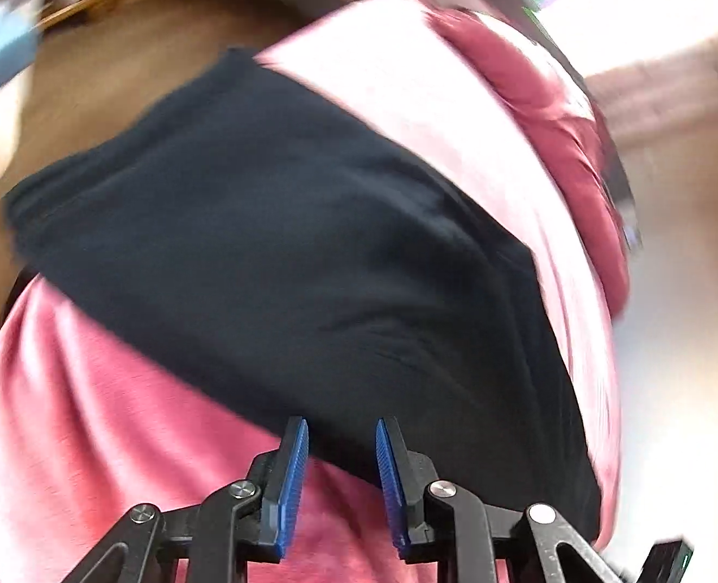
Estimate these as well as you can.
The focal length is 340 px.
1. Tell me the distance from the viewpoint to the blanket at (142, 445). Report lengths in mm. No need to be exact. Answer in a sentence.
The blanket at (142, 445) lies at roughly 85 mm from the camera.
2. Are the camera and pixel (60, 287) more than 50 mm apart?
Yes.
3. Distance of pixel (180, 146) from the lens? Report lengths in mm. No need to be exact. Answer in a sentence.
Seen from the camera, pixel (180, 146) lies at a depth of 131 mm.
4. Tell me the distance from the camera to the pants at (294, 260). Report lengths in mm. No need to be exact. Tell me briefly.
The pants at (294, 260) sit 150 mm from the camera.
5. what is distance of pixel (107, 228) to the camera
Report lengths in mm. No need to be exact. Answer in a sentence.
In this image, the depth of pixel (107, 228) is roughly 102 mm.
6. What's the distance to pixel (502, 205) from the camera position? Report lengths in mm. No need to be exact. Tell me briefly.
Pixel (502, 205) appears at a camera distance of 413 mm.
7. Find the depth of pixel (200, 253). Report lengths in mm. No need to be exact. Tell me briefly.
From the lens, pixel (200, 253) is about 124 mm away.
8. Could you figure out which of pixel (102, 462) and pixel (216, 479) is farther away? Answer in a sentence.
Of pixel (102, 462) and pixel (216, 479), the camera is farther from pixel (216, 479).
